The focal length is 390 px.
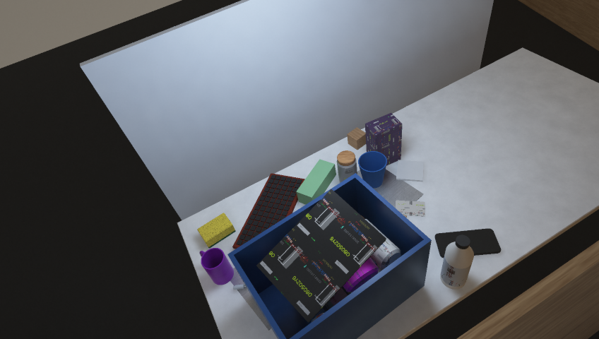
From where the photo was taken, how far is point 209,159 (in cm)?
144.3

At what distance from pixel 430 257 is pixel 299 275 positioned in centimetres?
40.5

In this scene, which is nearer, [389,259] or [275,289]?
[389,259]

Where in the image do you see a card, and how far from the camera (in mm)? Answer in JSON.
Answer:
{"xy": [411, 207], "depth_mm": 1174}

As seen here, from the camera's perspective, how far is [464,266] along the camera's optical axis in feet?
2.970

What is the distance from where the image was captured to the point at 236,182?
1.579m

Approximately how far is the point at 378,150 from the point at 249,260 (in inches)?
21.41

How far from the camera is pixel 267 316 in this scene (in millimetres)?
792

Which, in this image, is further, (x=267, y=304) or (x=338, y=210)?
(x=267, y=304)

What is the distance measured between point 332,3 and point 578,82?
3.116 ft

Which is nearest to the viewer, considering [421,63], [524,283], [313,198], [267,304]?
[267,304]

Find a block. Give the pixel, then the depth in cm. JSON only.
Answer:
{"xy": [316, 181], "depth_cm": 123.5}

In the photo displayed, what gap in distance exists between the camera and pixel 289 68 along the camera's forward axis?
4.491ft

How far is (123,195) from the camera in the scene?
8.853 feet

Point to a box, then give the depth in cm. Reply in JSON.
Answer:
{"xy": [385, 137], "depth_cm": 120.5}

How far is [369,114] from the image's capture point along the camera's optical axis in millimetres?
1715

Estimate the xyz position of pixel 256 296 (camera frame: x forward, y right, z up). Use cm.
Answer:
(82.5, -9.0, -26.9)

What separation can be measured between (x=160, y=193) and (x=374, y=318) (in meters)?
2.061

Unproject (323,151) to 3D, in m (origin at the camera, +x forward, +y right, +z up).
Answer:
(1.400, 0.085, 0.065)

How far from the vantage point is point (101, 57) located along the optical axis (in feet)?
3.472
